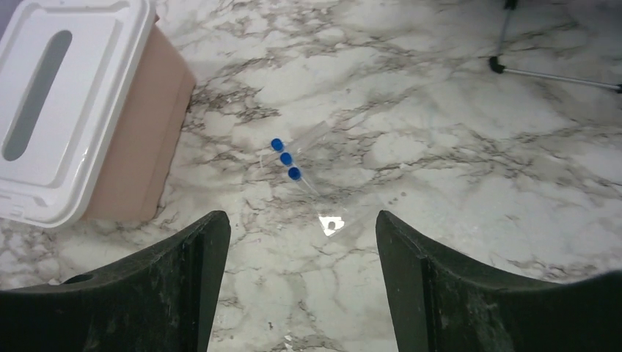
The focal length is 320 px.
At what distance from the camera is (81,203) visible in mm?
325

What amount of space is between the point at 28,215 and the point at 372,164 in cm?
38.6

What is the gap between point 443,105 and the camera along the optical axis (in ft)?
1.359

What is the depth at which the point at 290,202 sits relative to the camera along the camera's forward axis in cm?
42.7

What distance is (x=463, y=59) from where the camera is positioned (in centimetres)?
42.5

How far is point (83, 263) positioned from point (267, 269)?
29.6 cm

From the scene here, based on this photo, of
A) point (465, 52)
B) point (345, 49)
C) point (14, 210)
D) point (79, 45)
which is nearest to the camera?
point (14, 210)

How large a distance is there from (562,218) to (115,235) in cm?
58.9

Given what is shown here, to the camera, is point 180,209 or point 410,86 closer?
point 410,86

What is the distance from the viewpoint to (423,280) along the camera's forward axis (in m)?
0.085

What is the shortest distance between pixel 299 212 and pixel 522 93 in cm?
32.0

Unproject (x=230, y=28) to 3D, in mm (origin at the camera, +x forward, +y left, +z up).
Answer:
(533, 138, 251)

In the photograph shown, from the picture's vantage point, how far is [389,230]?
122 millimetres

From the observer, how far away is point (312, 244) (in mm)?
405

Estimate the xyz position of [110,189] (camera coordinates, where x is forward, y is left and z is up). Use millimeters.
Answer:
(370, 237, -14)

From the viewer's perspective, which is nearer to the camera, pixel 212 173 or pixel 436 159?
pixel 436 159

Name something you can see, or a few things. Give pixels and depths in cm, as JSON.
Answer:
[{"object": "pink tub", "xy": [140, 146], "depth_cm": 40.7}]

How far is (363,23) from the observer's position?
47.6 cm
